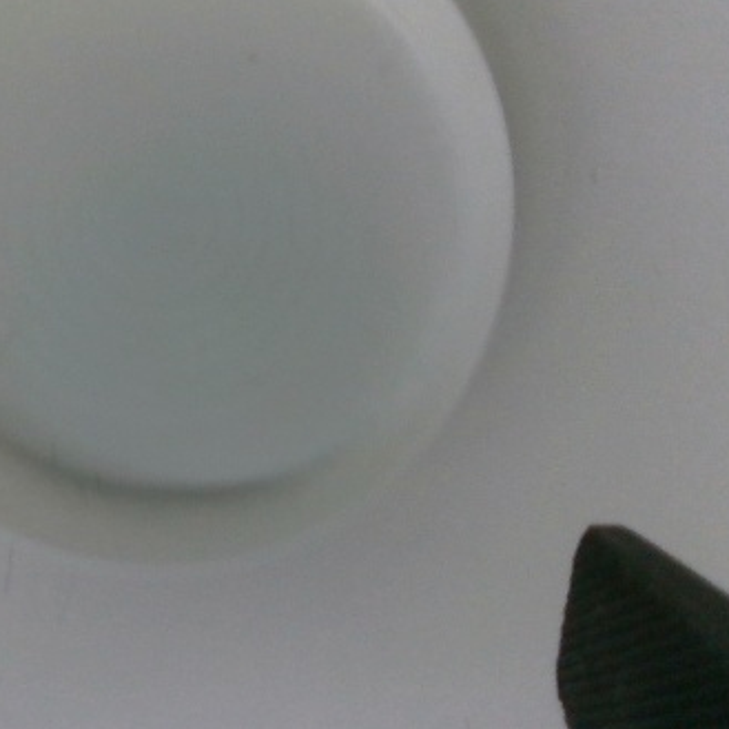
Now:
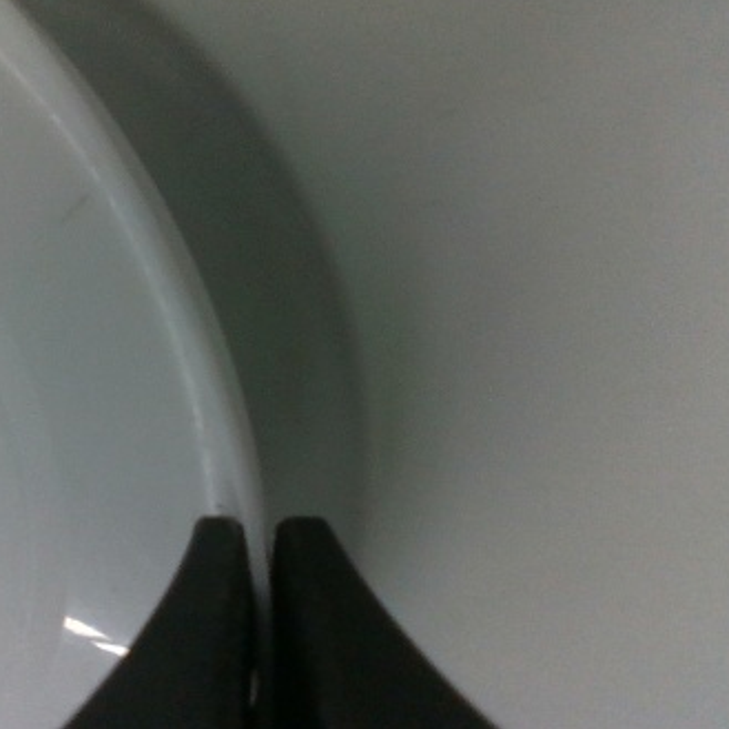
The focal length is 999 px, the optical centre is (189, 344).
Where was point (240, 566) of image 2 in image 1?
on the gripper
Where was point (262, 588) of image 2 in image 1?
on the gripper
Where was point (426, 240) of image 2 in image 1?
out of view
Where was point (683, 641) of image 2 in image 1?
out of view
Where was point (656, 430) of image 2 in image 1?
out of view
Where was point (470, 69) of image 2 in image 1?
out of view
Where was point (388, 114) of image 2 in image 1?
out of view
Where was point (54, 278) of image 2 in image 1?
out of view
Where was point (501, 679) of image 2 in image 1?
out of view
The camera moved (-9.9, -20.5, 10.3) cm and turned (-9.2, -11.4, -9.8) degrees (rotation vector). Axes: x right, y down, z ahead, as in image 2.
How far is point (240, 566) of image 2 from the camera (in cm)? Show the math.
Match in image 1: it moves with the camera, so can't triangulate
Depth ≈ 10.4 cm
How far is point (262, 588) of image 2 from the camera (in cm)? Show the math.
Match in image 1: it moves with the camera, so can't triangulate
Depth ≈ 13.2 cm
